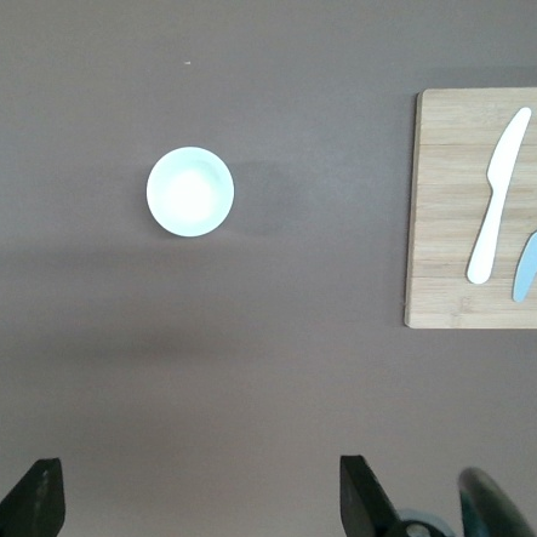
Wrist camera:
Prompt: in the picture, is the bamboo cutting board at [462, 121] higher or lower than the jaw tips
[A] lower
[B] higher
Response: B

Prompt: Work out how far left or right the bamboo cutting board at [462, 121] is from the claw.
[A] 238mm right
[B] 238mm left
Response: A

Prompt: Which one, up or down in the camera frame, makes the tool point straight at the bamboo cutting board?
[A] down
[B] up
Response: B

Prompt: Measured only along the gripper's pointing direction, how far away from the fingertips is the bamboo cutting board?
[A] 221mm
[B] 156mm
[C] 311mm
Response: C

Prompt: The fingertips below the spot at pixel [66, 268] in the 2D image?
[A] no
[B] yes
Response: B

